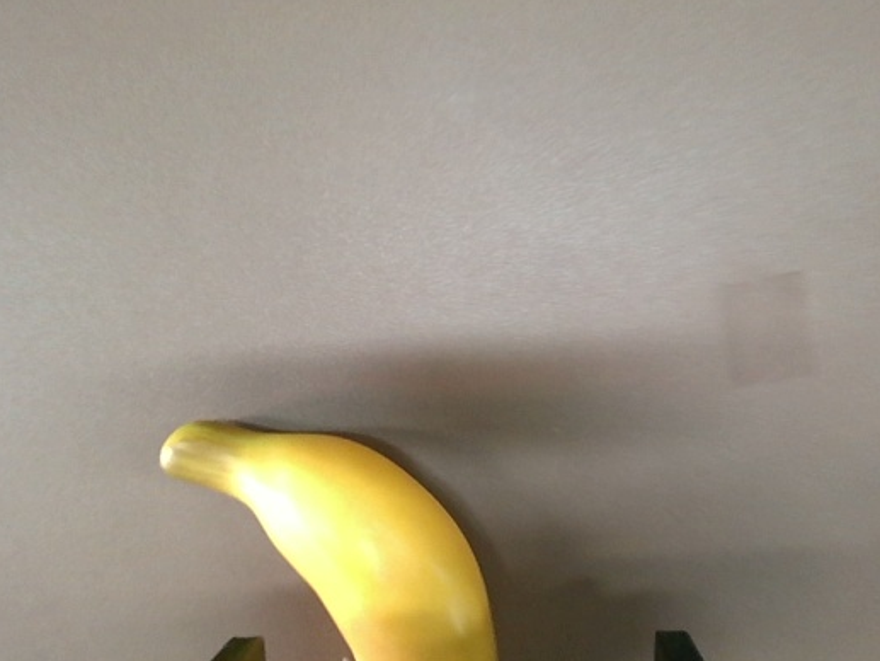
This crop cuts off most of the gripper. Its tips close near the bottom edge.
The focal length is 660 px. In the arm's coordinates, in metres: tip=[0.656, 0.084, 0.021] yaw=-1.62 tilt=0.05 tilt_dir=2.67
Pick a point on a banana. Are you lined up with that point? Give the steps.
Banana: pixel (373, 544)
Going straight down, the gripper lands at: (464, 648)
Offset right in the picture ≈ -0.021 m
Offset up in the picture ≈ 0.028 m
Picture right, in the arm's axes = (cos(yaw), sin(yaw)) = (cos(-1.62), sin(-1.62)) = (-0.049, -0.999)
Picture up, in the arm's axes = (-sin(yaw), cos(yaw)) = (0.999, -0.049)
Move = offset right * picture right + offset up * picture up = -0.021 * (-0.049, -0.999) + 0.028 * (0.999, -0.049) = (0.029, 0.020) m
Goal = tip + move = (0.656, 0.084) + (0.029, 0.020) = (0.685, 0.104) m
Distance to move = sqrt(0.029^2 + 0.020^2) = 0.035 m
Lined up (within 0.02 m)? 0.035 >= 0.02, so no
